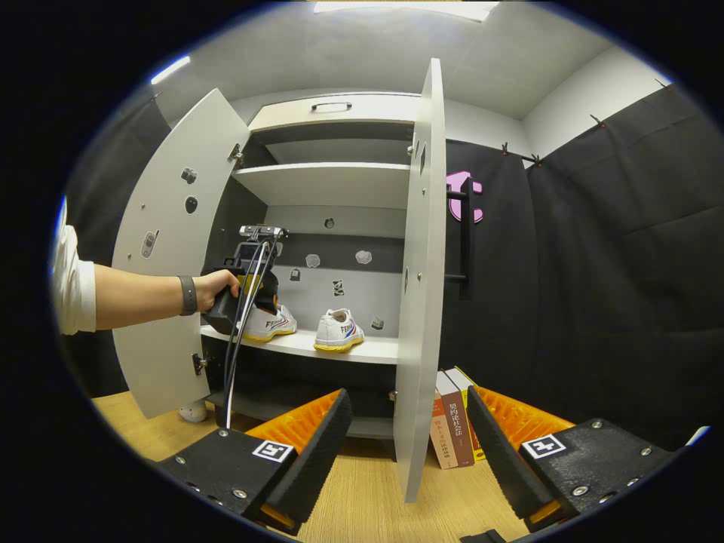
- Estimate the distance between the camera and the shoe cabinet located at (329,185). Tell me briefly.
- 62.5cm.
- How far is point (358,393) from point (597,179)? Tell me briefly.
- It's about 128.6cm.
- Q: distance between point (570,372) and point (490,139)? Tell me briefly.
- It comes to 193.9cm.
